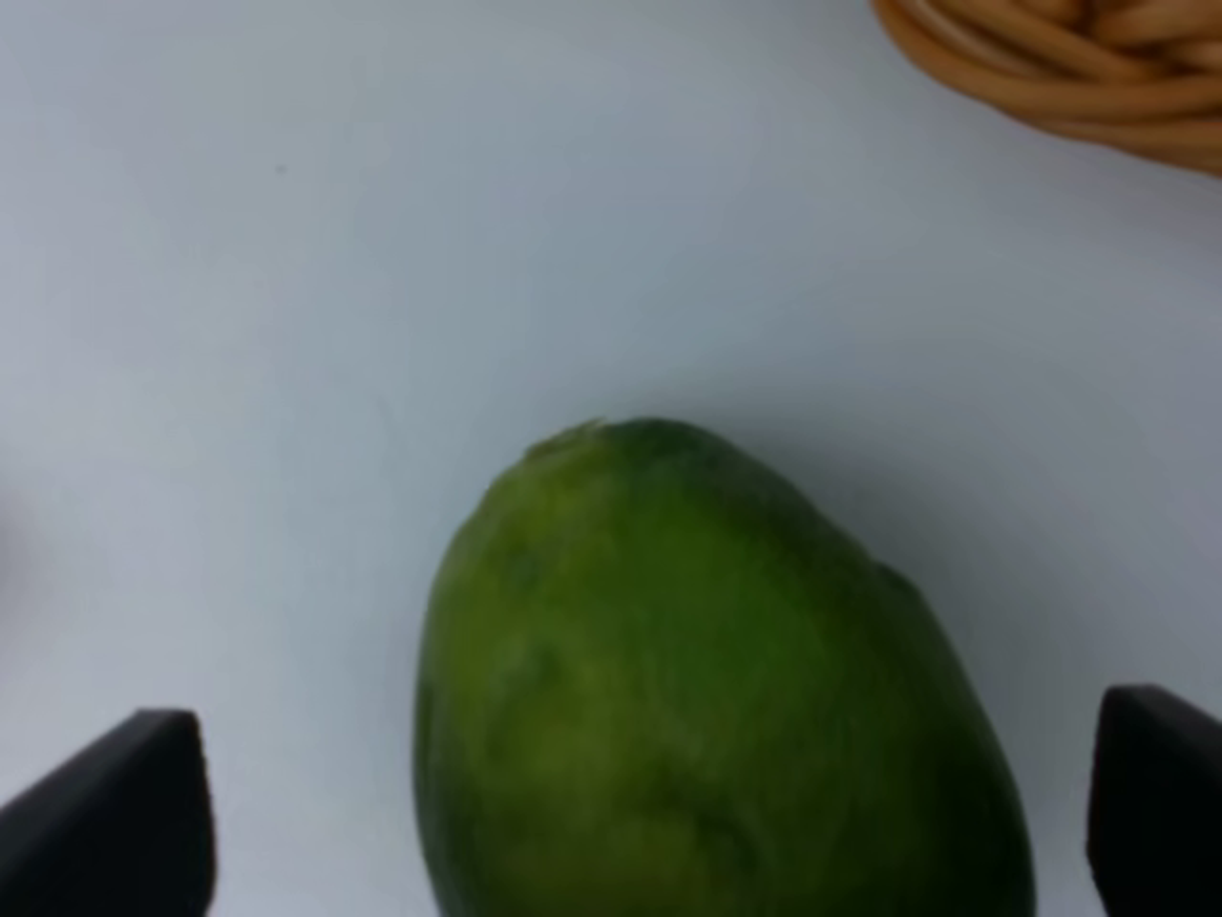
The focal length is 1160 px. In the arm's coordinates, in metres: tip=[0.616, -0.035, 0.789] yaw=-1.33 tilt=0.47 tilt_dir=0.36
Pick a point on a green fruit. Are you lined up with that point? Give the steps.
Green fruit: at (694, 711)
Where the gripper would land: (639, 750)
Offset right in the image ≈ 0.005 m
Offset up in the image ≈ 0.006 m
Image right, in the arm's axes = (cos(yaw), sin(yaw)) = (cos(-1.33), sin(-1.33)) = (0.238, -0.971)
Image up, in the arm's axes = (-sin(yaw), cos(yaw)) = (0.971, 0.238)
Move = offset right × image right + offset up × image up = 0.005 × (0.238, -0.971) + 0.006 × (0.971, 0.238) = (0.007, -0.003) m
New position = tip + move = (0.616, -0.035) + (0.007, -0.003) = (0.623, -0.038) m
Length of the move = √(0.007² + (-0.003)²) = 0.008 m
Lined up (within 0.02 m)? 0.008 < 0.02, so yes
